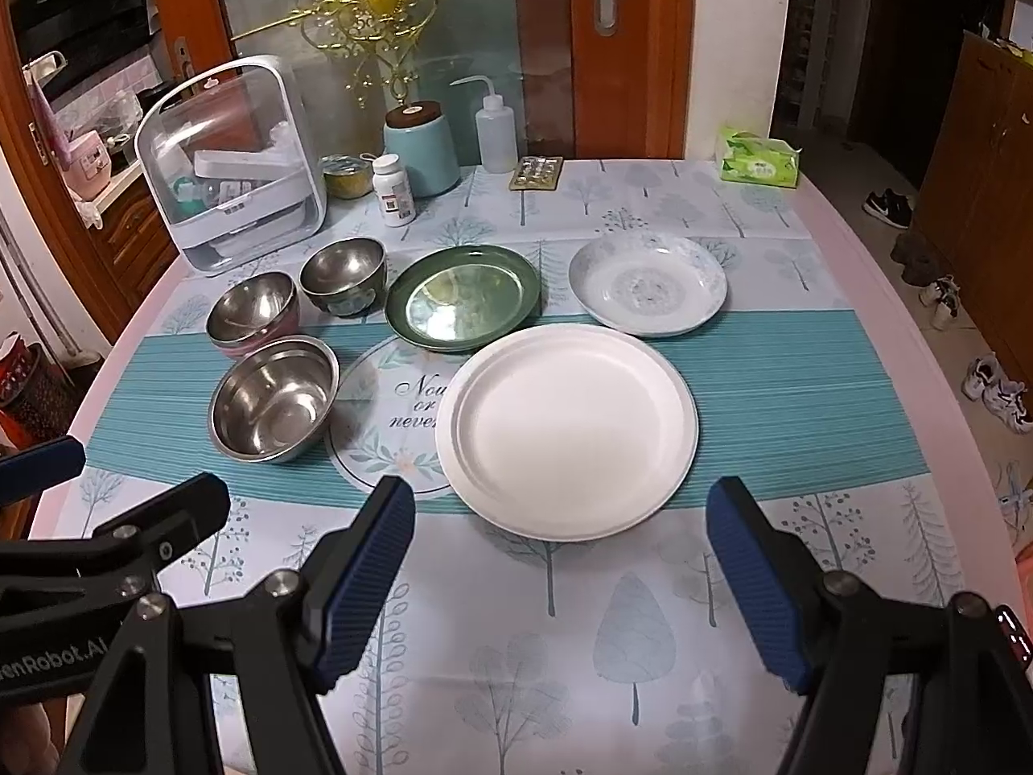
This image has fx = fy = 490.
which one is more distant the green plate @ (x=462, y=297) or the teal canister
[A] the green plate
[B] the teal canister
[B] the teal canister

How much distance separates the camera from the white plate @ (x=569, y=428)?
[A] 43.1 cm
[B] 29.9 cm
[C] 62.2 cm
[A] 43.1 cm

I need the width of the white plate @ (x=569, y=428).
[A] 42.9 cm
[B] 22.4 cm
[B] 22.4 cm

